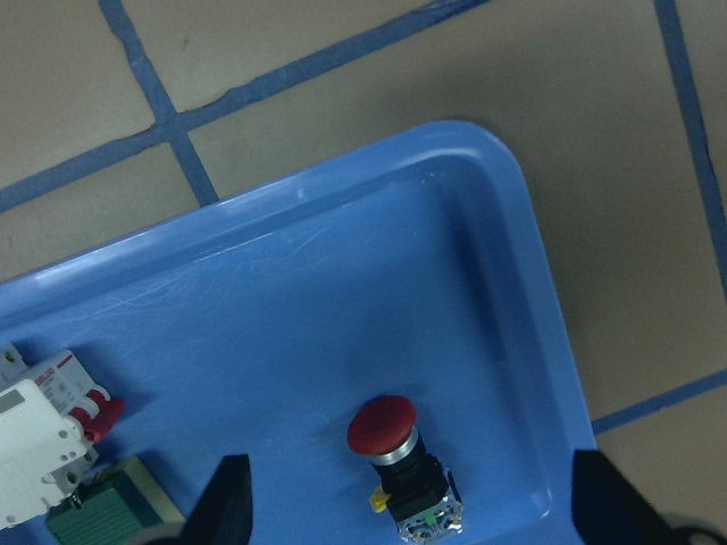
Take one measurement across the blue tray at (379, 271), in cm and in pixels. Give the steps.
Real span ≈ 24.9 cm
Edges: (100, 448), (560, 317)
Span in the image = √((560 - 100)² + (448 - 317)²) = 478 px
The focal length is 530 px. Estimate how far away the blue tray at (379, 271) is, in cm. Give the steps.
Depth = focal length · real span / span in the image = 530 · 24.9 / 478 = 27.6 cm
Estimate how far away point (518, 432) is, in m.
0.301
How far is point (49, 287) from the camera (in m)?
0.235
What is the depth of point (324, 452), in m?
0.296
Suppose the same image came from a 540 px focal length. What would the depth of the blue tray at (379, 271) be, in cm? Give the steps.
Depth = focal length · real span / span in the image = 540 · 24.9 / 478 = 28.1 cm
